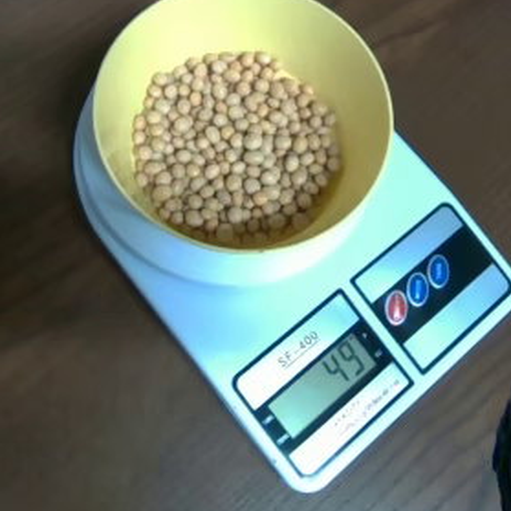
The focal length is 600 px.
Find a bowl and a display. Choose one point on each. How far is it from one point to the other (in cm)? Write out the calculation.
Bowl: pixel (220, 17), depth ≈ 26.7 cm
Display: pixel (347, 363), depth ≈ 27.1 cm
Difference across the image ≈ 16.6 cm
Depth difference = 27.1 - 26.7 = 0.4 cm
Straight-line distance = sqrt(difference across the image^2 + depth difference^2) = sqrt(16.6^2 + 0.4^2) = 16.6 cm
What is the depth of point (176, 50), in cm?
27.2
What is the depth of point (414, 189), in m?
0.298
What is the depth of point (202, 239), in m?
0.257
